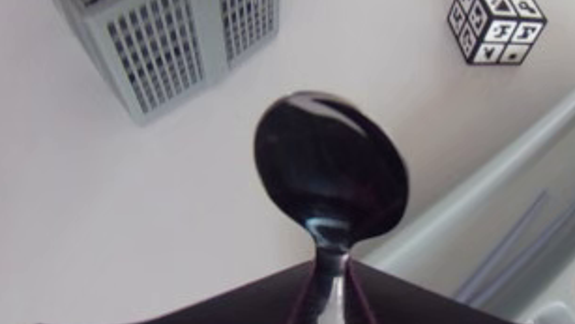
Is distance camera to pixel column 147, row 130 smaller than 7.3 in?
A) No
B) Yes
A
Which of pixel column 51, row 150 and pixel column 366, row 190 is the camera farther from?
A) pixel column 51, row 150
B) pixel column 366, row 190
A
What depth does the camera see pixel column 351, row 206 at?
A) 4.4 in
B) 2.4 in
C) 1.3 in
A
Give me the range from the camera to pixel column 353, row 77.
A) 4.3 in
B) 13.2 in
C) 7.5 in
B
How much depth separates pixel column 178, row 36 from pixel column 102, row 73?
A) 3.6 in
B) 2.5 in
B
